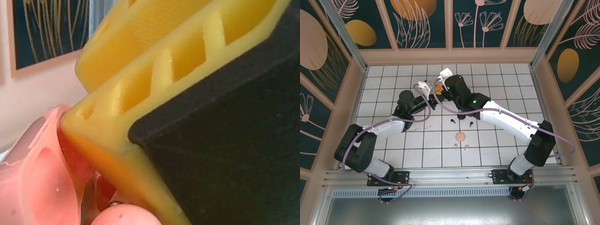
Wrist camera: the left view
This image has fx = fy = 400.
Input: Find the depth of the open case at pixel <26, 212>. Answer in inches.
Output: 2.6
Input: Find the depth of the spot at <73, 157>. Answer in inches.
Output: 3.4
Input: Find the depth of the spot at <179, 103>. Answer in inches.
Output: 2.3
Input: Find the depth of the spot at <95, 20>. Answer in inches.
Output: 31.7
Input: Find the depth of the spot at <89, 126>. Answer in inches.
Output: 3.0
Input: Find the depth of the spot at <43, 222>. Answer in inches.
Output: 2.7
